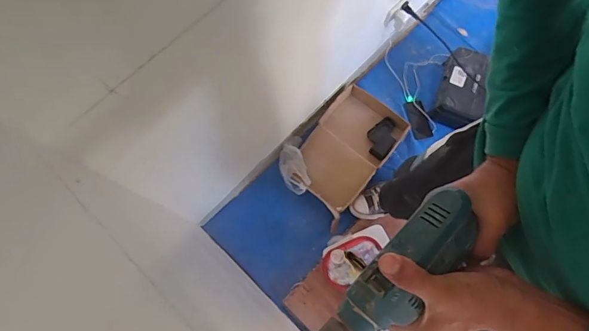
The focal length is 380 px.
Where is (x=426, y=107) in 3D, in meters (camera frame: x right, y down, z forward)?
(0.481, -0.212, 1.372)

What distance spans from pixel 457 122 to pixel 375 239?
0.495 metres

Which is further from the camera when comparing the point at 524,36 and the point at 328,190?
the point at 328,190

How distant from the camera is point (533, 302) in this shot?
0.339 m

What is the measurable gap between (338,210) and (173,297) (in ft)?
1.908

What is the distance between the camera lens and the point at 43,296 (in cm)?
58.9

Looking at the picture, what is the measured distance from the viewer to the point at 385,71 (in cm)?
141.6

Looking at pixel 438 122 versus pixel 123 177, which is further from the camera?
pixel 438 122

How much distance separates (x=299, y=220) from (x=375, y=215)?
0.832 feet

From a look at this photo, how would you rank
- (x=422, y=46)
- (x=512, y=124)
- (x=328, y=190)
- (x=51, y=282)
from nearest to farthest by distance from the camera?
(x=512, y=124)
(x=51, y=282)
(x=328, y=190)
(x=422, y=46)

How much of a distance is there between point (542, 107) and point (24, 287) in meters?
0.734

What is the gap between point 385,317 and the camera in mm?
364

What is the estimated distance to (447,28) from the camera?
144.1 cm

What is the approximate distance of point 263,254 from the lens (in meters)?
1.241

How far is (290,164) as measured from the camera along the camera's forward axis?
1.248 m

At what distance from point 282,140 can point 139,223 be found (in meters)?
0.507

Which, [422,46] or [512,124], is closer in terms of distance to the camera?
[512,124]

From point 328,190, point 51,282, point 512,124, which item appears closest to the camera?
point 512,124

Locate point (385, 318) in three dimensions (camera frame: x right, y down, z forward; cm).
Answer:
(8.7, 14.7, 36.4)

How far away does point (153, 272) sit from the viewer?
1023 millimetres

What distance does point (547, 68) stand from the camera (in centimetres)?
37.7

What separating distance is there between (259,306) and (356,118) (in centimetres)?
71.8

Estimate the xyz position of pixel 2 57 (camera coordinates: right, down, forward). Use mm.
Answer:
(-390, -144, 504)
